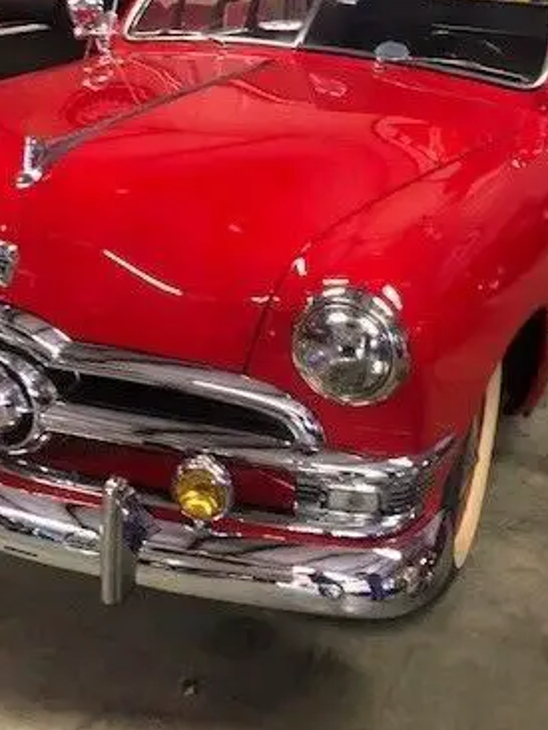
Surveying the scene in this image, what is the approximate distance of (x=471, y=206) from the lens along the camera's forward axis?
1.94 metres

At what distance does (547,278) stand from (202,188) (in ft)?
2.67

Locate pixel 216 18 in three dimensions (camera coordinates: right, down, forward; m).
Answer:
(-0.18, -1.09, 3.23)

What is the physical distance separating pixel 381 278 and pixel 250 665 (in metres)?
0.96

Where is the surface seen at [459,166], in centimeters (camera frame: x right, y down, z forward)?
(38, -40, 210)

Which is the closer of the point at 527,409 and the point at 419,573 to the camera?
the point at 419,573

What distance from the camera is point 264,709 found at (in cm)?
208

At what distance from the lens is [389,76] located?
2.72 metres

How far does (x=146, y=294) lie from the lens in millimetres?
1768

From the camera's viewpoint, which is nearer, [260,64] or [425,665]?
[425,665]

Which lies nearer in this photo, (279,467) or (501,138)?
(279,467)

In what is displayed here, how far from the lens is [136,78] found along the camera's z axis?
8.86 ft

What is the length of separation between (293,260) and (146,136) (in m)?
0.58

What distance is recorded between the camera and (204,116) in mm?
2296

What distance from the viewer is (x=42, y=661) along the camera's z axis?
7.14ft

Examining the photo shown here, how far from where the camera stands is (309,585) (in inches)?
70.3

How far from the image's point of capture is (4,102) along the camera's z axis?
7.99 feet

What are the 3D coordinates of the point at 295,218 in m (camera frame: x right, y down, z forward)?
(0.04, -0.26, 1.84)

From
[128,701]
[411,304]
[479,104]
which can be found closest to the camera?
[411,304]

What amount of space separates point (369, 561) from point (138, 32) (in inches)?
81.0

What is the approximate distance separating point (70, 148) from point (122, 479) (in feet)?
2.21

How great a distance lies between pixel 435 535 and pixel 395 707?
425 mm

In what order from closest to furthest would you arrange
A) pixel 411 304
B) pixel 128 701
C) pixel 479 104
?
1. pixel 411 304
2. pixel 128 701
3. pixel 479 104
